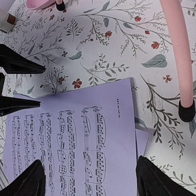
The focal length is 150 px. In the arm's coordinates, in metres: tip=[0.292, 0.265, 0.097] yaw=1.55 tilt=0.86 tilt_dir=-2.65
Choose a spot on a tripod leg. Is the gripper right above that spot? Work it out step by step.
Tripod leg: at (176, 50)
Going straight down, the gripper lands at: (125, 151)
Offset right in the image ≈ 0.068 m
Offset up in the image ≈ 0.076 m
Image right, in the arm's axes = (cos(yaw), sin(yaw)) = (cos(1.55), sin(1.55)) = (0.021, 1.000)
Image up, in the arm's axes = (-sin(yaw), cos(yaw)) = (-1.000, 0.021)
Move = offset right × image right + offset up × image up = 0.068 × (0.021, 1.000) + 0.076 × (-1.000, 0.021) = (-0.075, 0.070) m
Target = tip + move = (0.292, 0.265) + (-0.075, 0.070) = (0.217, 0.335) m
Length of the move = √((-0.075)² + 0.070²) = 0.103 m
Lined up (within 0.02 m)? 0.103 ≥ 0.02, so no
